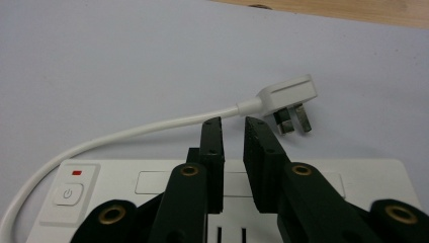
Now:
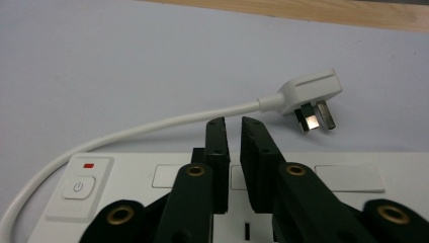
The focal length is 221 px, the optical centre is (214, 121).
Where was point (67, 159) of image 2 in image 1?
[58, 163]
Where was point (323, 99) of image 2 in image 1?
[299, 103]
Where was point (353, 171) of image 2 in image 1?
hidden
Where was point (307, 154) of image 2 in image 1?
hidden
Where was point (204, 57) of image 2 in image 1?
[190, 54]
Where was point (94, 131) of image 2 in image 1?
[83, 133]
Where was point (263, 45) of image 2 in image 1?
[248, 40]
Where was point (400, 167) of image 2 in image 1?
[362, 174]
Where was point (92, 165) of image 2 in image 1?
[80, 172]
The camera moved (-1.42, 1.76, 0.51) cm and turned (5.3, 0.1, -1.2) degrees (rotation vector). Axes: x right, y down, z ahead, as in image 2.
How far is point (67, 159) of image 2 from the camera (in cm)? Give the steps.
Match in image 1: (58, 163)
Lens distortion: small
Corrected for the turn = (58, 163) rotated by (-5.3, -0.1, 1.2) degrees = (53, 181)
Parallax in y = 181 - 159 = 22 px
Pixels from centre = 181 - 121 = 60 px
Depth = (focal length * move down - pixels from centre * move ahead) / parallax = (221 * 1.76 - 60 * 0.51) / 22 = (388.96 - 30.6) / 22 = 358.36 / 22 = 16.3 cm
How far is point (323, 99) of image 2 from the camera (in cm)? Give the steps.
Match in image 1: (299, 103)
Lens distortion: small
Corrected for the turn = (299, 103) rotated by (-5.3, -0.1, 1.2) degrees = (298, 125)
Parallax in y = 125 - 99 = 26 px
Pixels from centre = 125 - 121 = 4 px
Depth = (focal length * move down - pixels from centre * move ahead) / parallax = (221 * 1.76 - 4 * 0.51) / 26 = (388.96 - 2.04) / 26 = 386.92 / 26 = 14.9 cm
